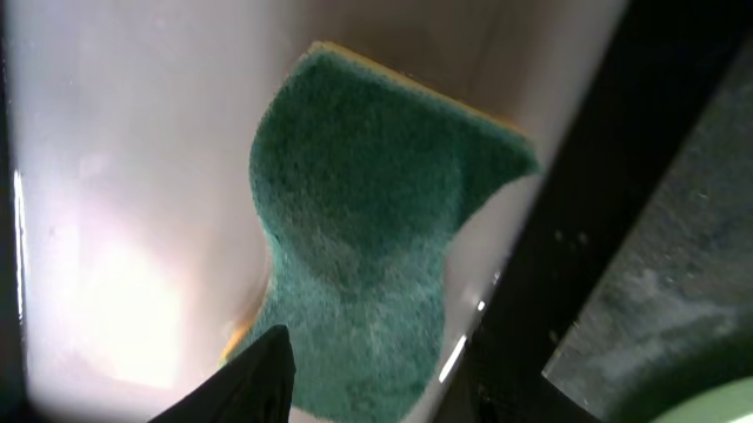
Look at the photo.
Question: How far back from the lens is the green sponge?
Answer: 97 mm

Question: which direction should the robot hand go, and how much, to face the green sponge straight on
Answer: 1 mm to the right, 41 mm up

